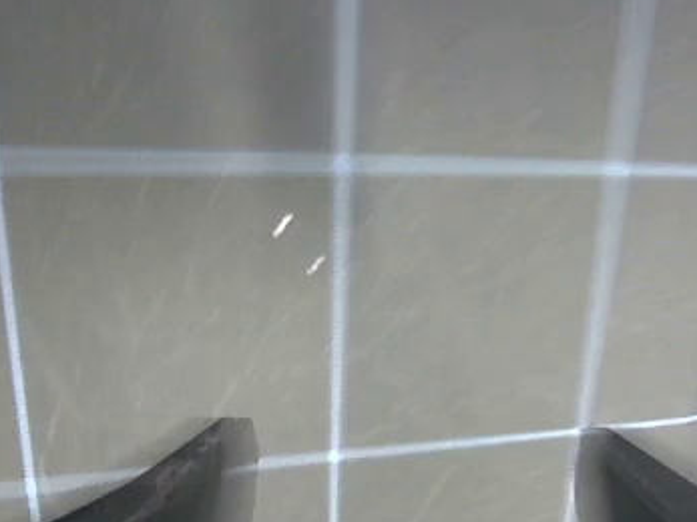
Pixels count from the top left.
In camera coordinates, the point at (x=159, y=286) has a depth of 27 cm.
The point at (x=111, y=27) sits 25 cm from the camera.
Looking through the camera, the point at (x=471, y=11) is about 27 cm away.
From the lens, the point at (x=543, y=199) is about 29 cm away.
